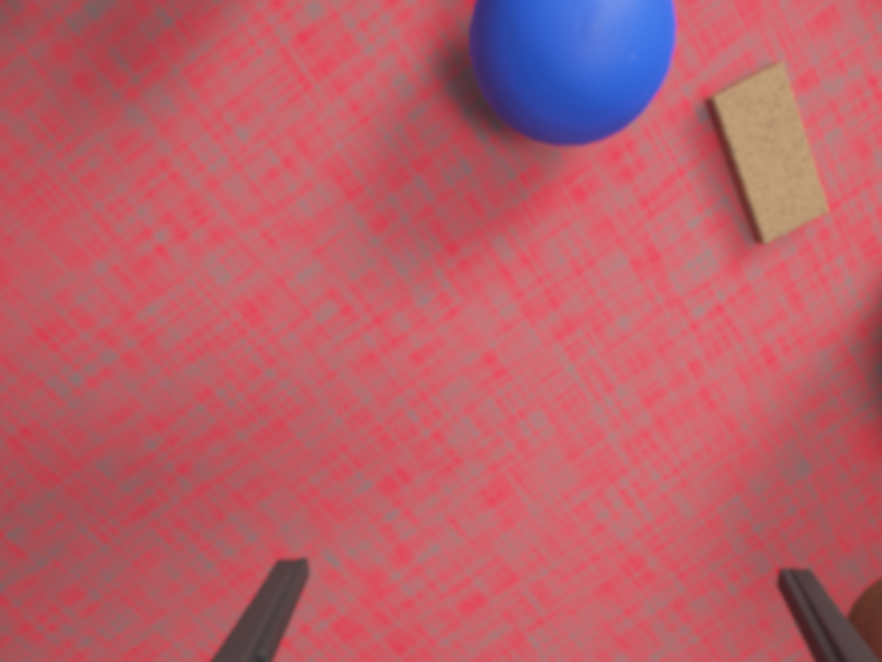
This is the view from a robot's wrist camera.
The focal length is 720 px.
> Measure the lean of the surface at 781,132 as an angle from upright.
90 degrees
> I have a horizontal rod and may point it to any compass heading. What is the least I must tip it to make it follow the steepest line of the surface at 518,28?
41 degrees
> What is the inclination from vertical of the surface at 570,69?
67 degrees
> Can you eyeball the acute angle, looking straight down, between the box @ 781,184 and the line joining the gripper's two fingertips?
64 degrees
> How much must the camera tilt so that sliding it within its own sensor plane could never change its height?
15 degrees
